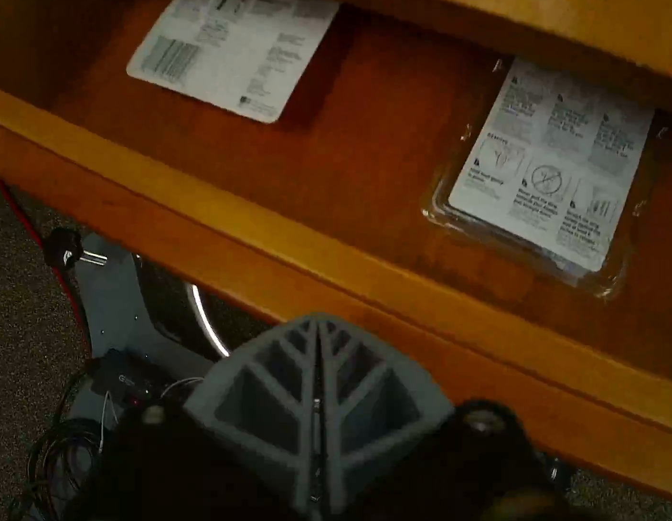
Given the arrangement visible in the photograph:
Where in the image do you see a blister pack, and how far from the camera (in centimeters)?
(549, 176), 19.5 centimeters

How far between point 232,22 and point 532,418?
0.756 ft

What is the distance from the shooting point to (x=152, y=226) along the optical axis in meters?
0.161

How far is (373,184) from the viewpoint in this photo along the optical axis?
0.235 metres

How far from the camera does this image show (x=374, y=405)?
0.291 ft

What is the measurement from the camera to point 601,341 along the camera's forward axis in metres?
0.211

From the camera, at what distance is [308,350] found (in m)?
0.099

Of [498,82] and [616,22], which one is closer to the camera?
[616,22]

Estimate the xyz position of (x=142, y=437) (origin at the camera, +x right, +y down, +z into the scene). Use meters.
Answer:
(-0.031, 0.029, 0.074)

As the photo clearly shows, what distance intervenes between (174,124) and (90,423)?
56.4 cm

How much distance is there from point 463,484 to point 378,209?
17.6 cm

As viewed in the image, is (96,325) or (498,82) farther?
(96,325)

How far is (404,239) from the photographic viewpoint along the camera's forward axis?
0.229m

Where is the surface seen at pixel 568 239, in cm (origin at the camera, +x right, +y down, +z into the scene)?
(9.6, -0.8, 19.0)

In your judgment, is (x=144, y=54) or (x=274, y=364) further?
(x=144, y=54)

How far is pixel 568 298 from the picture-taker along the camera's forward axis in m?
0.216

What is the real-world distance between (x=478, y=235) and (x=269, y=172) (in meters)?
0.111

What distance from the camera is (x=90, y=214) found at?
0.543 feet

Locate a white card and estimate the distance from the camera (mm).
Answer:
[236,44], 230 mm
